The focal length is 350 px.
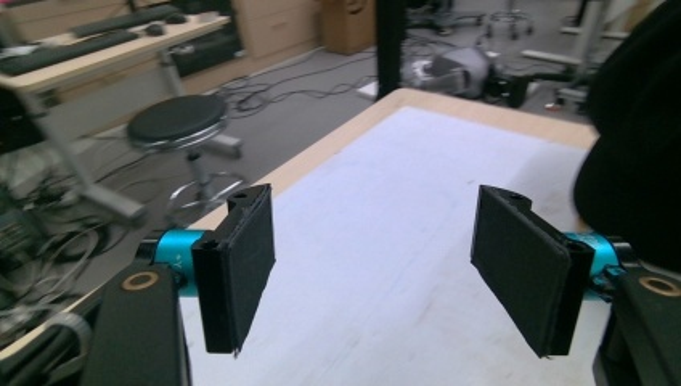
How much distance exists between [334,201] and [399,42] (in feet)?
3.606

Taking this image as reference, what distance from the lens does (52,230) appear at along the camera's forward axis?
4.709 feet

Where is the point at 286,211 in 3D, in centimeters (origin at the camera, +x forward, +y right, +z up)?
(44.4, -6.9, -2.4)

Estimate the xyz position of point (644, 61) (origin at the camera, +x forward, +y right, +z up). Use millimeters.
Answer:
(260, 228, 98)

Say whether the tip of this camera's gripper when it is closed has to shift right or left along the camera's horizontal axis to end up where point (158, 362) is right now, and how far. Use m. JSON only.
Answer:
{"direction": "left", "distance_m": 0.035}

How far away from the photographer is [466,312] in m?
0.313

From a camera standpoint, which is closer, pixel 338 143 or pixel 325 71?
pixel 338 143

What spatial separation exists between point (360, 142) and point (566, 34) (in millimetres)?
3197

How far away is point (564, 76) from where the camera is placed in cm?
205.0

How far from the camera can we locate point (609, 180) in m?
0.306

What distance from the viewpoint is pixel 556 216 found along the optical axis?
15.65 inches

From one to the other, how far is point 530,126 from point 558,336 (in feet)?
2.002

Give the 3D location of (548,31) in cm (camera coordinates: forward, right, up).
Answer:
(298.9, 179.6, 139.5)

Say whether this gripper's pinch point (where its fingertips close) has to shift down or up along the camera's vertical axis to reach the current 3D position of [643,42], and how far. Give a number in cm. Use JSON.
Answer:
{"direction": "up", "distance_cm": 12.0}

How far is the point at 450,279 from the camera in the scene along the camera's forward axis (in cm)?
34.3

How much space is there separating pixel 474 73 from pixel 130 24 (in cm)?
163.9

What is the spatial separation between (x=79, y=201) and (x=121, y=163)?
33.2cm

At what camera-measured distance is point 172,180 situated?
5.483 feet

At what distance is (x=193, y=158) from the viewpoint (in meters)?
1.191

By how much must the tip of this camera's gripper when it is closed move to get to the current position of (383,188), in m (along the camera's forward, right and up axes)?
(0.351, 0.046, 0.013)

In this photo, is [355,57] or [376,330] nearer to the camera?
[376,330]

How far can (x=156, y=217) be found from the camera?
4.798 feet

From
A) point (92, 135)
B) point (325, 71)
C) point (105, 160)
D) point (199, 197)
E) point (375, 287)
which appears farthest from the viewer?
point (325, 71)

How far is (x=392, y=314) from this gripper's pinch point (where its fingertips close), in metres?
0.233

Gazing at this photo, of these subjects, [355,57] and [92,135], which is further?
[355,57]

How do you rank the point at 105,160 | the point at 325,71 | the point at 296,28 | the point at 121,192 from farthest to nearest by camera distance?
the point at 296,28, the point at 325,71, the point at 105,160, the point at 121,192

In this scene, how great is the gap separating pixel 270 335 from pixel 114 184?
1.745 m
